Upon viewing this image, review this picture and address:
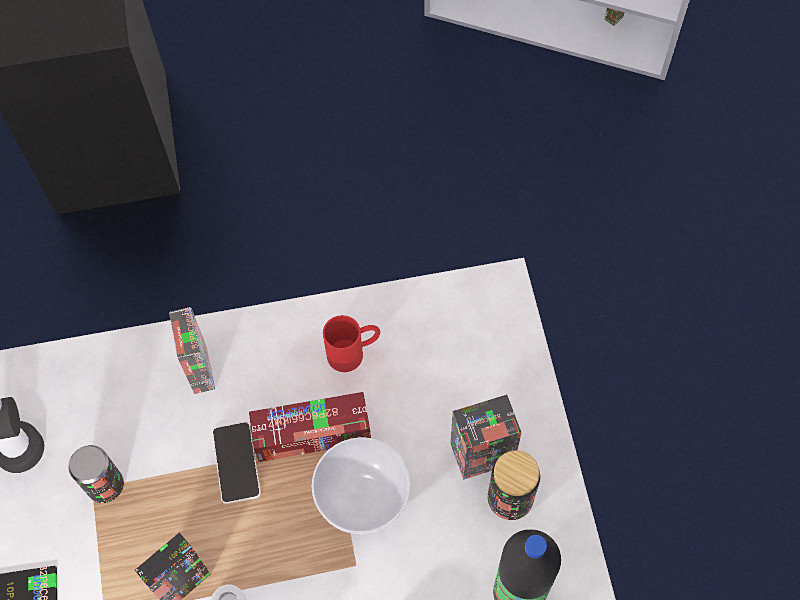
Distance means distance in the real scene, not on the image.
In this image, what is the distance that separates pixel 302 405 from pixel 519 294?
1.527 ft

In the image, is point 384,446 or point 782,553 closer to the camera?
point 384,446

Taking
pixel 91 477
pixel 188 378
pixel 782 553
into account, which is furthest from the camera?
pixel 782 553

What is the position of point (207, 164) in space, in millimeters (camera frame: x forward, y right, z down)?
(3386, -550, -387)

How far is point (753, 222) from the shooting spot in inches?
129.05

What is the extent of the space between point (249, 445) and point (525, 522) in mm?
496

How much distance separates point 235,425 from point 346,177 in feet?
4.583

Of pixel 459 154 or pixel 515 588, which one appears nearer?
pixel 515 588

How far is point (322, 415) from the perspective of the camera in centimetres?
203.0

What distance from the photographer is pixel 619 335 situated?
3.135 metres

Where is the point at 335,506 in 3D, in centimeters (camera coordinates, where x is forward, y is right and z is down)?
(202.2, -11.0, 35.2)

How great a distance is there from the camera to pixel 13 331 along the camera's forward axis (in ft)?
10.387

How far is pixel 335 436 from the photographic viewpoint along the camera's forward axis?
2.024m

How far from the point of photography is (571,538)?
200.4cm

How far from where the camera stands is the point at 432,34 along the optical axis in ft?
11.734

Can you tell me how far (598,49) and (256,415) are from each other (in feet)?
6.402

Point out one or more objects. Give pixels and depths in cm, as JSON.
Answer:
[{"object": "box", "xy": [173, 570], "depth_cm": 183.5}]

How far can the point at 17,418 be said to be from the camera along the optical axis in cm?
197.1
